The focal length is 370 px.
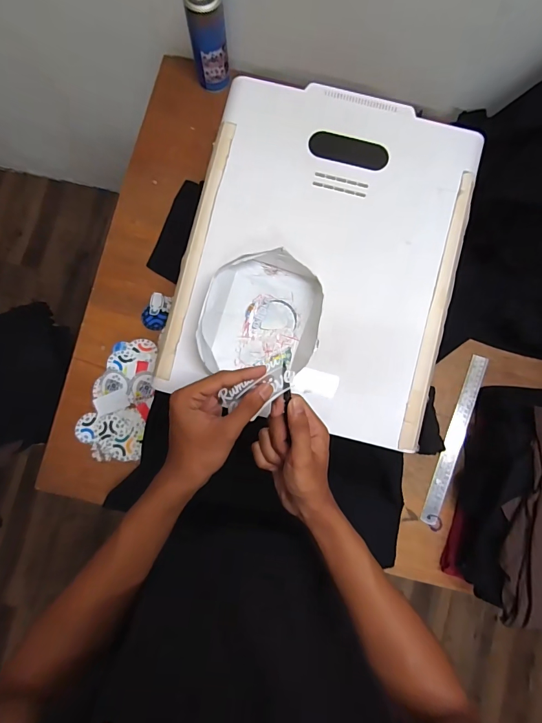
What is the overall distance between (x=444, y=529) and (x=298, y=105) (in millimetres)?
765

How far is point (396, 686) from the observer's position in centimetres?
34.9

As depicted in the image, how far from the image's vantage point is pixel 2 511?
54.66 inches

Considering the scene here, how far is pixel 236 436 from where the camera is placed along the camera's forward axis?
0.38 m

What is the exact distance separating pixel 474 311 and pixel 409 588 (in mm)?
1156

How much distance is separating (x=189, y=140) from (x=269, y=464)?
66.8 cm

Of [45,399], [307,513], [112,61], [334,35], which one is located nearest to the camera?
[307,513]

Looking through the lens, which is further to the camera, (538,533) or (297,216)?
(538,533)

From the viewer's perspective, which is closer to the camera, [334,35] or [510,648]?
[334,35]

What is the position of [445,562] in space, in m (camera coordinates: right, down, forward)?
(0.312, 0.359, 0.671)

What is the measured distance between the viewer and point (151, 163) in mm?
744

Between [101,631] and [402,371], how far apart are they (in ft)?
1.53

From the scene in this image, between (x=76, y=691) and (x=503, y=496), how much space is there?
1.946 ft

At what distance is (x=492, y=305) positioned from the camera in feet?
2.14

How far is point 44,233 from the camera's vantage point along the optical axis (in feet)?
5.06

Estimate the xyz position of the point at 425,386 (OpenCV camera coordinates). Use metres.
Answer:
(0.226, 0.036, 0.549)

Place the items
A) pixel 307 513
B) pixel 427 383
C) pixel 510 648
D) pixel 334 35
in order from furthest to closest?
1. pixel 510 648
2. pixel 334 35
3. pixel 427 383
4. pixel 307 513

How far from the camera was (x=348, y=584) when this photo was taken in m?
0.39

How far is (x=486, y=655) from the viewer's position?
137.7cm

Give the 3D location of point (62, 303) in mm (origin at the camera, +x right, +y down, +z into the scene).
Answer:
(-849, -236, 1524)

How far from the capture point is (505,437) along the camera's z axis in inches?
23.17

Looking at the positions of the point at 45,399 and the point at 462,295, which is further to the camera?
the point at 45,399

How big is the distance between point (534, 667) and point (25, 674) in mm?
1872
